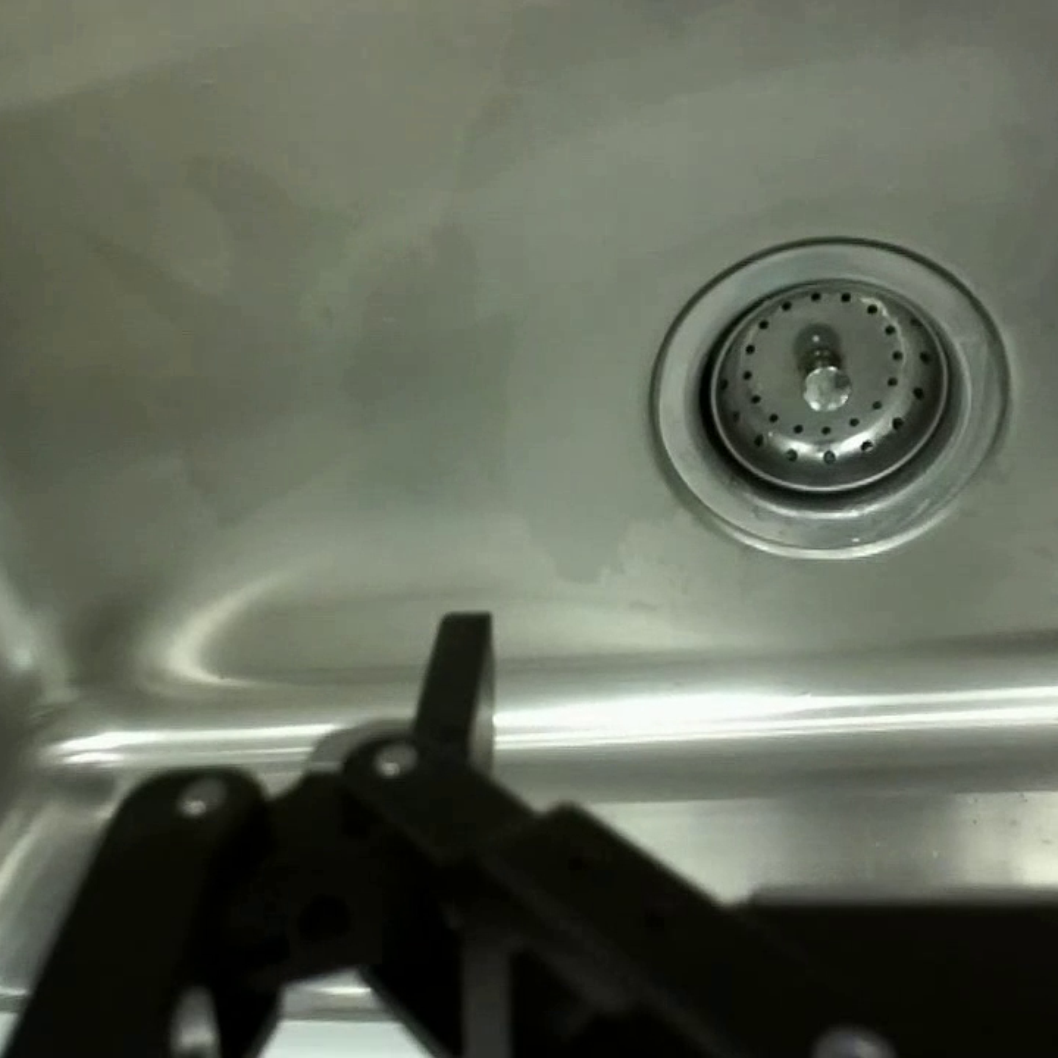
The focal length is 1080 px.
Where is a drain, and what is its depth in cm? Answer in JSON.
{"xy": [828, 369], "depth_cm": 36.0}
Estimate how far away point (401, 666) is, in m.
0.428
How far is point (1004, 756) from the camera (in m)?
0.402
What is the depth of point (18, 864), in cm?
43.3
